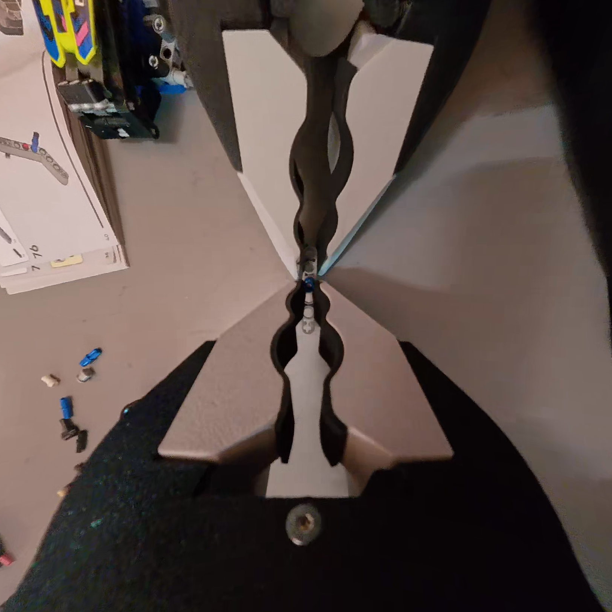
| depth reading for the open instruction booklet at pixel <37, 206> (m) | 0.194 |
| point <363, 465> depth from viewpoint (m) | 0.067 |
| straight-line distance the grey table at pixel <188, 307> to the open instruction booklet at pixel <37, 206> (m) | 0.114 |
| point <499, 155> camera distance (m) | 0.152 |
